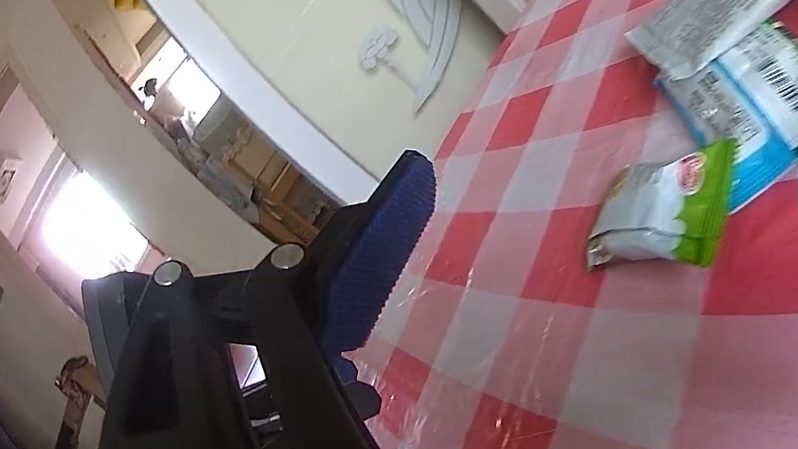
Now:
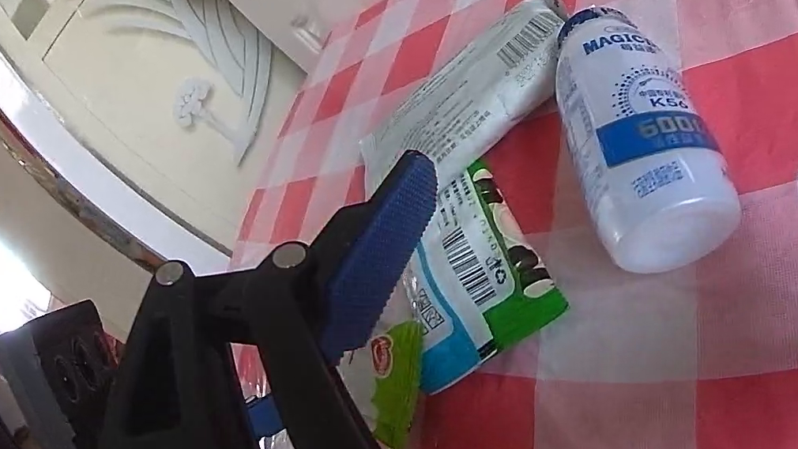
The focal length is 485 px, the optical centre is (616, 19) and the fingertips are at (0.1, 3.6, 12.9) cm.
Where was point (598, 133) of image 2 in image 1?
out of view
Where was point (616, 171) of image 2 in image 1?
out of view
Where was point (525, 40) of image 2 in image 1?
out of view
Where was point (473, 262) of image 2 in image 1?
[786, 80]
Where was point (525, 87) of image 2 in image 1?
out of view
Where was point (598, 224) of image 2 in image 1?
out of view
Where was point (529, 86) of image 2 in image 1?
out of view
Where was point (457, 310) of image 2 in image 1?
[775, 118]
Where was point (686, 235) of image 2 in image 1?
out of view
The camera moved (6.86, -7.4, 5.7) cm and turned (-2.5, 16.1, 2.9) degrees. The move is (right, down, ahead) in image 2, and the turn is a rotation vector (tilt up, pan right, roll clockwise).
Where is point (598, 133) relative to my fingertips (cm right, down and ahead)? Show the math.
Same point in image 1: out of view, so can't triangulate
Depth by eye ≈ 13.2 cm
Right of the camera = (x − centre x) × depth ÷ focal length = (598 − 616) × 13.2 ÷ 485 = -0.5 cm
Down from the camera = (y − centre y) × depth ÷ focal length = (133 − 19) × 13.2 ÷ 485 = 3.1 cm
Offset = (right, down, depth) − fingertips = (-0.5, 3.1, 13.2) − (0.1, 3.6, 12.9) = (-0.6, -0.5, 0.3) cm
If I closed now, would that point be between the fingertips? yes
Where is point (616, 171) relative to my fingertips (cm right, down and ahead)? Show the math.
Same point in image 1: out of view, so can't triangulate
Depth by eye ≈ 12.1 cm
Right of the camera = (x − centre x) × depth ÷ focal length = (616 − 616) × 12.1 ÷ 485 = 0.0 cm
Down from the camera = (y − centre y) × depth ÷ focal length = (171 − 19) × 12.1 ÷ 485 = 3.8 cm
Offset = (right, down, depth) − fingertips = (0.0, 3.8, 12.1) − (0.1, 3.6, 12.9) = (-0.1, 0.2, -0.8) cm
If I closed now, would that point be between the fingertips? yes
